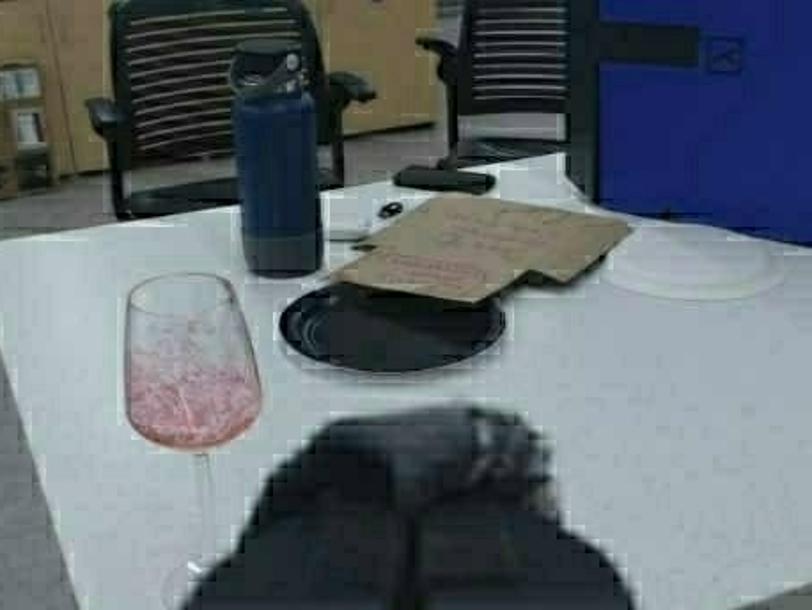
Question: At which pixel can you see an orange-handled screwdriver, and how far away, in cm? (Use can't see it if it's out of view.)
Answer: can't see it

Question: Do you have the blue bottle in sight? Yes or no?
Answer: yes

